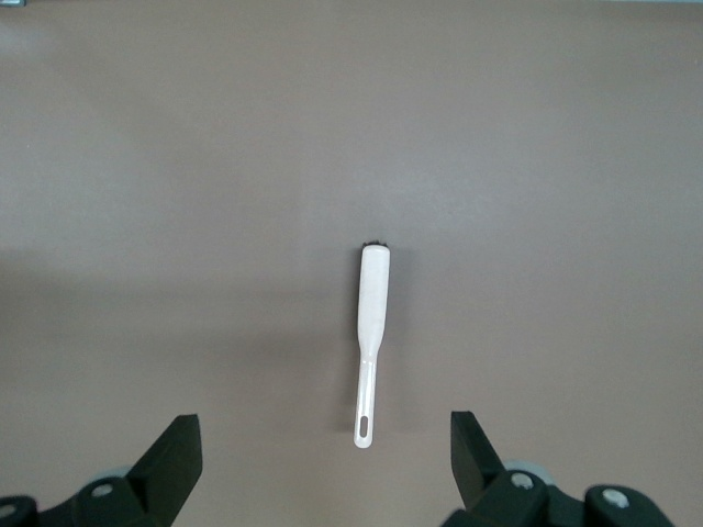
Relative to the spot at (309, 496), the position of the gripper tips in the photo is higher.
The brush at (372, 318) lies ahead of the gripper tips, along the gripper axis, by 43.4 centimeters.
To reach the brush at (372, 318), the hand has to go right.
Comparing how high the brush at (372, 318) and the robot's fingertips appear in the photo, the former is higher.
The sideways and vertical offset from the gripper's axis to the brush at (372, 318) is 4.1 centimeters right and 6.7 centimeters down.
